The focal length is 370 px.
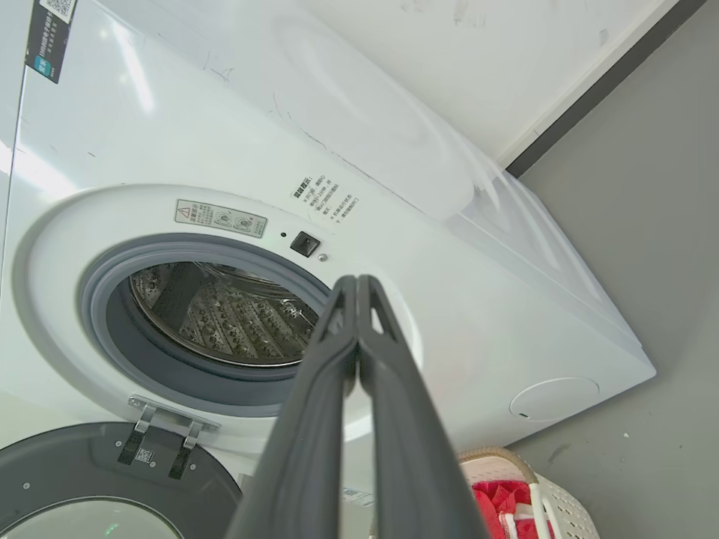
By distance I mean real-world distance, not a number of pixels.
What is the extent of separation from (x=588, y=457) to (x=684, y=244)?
33.4 cm

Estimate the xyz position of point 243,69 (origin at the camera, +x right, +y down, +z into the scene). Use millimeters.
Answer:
(-89, -152, 275)

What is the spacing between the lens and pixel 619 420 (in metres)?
0.49

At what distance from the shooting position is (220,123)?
26.4cm

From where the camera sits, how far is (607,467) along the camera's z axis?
18.89 inches

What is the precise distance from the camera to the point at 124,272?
383mm

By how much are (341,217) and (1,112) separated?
275 mm

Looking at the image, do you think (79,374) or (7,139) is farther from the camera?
(79,374)

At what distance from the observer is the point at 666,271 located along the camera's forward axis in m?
0.53

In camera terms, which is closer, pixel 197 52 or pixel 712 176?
pixel 197 52

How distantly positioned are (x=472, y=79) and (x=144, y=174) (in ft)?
2.39

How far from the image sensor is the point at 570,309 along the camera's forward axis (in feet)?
1.31

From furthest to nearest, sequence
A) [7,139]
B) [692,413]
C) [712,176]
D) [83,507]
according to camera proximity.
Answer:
[712,176]
[83,507]
[692,413]
[7,139]

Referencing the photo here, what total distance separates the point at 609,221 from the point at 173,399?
2.570 ft

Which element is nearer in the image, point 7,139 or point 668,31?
point 7,139

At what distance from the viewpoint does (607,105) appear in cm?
77.7

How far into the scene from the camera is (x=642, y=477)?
443 mm

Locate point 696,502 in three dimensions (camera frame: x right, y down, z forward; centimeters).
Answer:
(36.8, 25.6, 38.8)

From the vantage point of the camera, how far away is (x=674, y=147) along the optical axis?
60.3 cm

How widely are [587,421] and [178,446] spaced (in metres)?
0.61

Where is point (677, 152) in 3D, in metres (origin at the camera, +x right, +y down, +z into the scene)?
(0.523, -0.193, 0.595)

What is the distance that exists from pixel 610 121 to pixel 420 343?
2.239ft

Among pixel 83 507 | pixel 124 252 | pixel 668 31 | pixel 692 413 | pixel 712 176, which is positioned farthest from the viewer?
pixel 668 31
